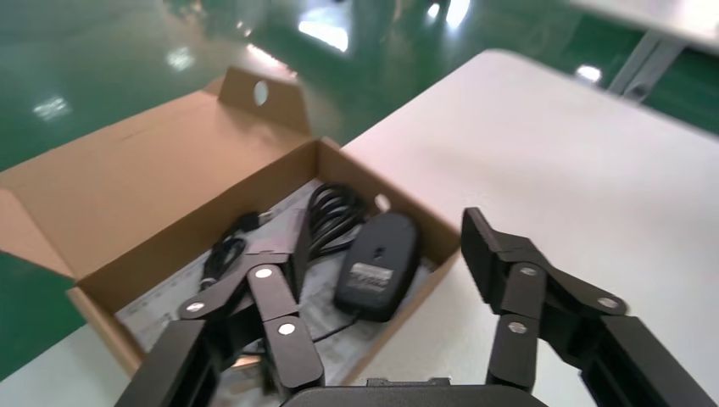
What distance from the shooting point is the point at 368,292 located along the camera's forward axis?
0.947 ft

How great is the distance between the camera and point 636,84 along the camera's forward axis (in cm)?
104.8

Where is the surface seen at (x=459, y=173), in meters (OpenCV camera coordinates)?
(0.122, -0.043, 0.457)

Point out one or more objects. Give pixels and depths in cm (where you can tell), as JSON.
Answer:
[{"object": "mouse", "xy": [379, 263], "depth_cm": 30.2}, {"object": "cable", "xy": [335, 216]}, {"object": "box", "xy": [127, 191], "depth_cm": 31.5}]

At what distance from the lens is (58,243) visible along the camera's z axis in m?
0.275

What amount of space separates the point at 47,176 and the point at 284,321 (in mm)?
345

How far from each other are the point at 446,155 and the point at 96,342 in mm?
411

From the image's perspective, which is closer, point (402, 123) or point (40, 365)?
point (40, 365)

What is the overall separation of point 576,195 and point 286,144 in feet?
1.155

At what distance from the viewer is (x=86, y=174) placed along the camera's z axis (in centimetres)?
32.6

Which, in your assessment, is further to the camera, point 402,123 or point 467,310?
point 402,123

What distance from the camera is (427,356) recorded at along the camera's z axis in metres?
0.298

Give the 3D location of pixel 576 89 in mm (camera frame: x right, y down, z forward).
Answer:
(374, -206, 635)

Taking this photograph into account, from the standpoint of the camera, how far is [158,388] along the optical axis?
0.076 metres

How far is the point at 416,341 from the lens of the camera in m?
0.306

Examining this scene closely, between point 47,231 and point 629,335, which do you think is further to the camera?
point 47,231

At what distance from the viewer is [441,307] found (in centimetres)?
33.0

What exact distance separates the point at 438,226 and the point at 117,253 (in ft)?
0.845
